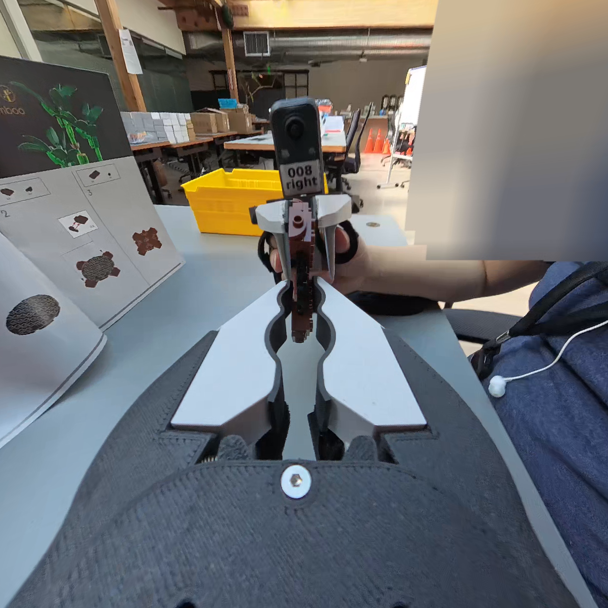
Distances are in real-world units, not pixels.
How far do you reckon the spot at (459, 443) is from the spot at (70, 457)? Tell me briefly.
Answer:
Around 0.278 meters.
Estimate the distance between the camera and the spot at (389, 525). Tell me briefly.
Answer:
Roughly 0.044 meters from the viewpoint.
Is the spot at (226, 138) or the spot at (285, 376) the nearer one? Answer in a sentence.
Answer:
The spot at (285, 376) is closer to the camera.
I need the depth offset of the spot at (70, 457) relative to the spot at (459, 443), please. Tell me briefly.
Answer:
Around 0.142 meters deeper.
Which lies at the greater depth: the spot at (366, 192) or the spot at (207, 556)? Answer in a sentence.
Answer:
That would be the spot at (366, 192).
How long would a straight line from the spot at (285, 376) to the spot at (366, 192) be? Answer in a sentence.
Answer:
They're about 4.270 meters apart.
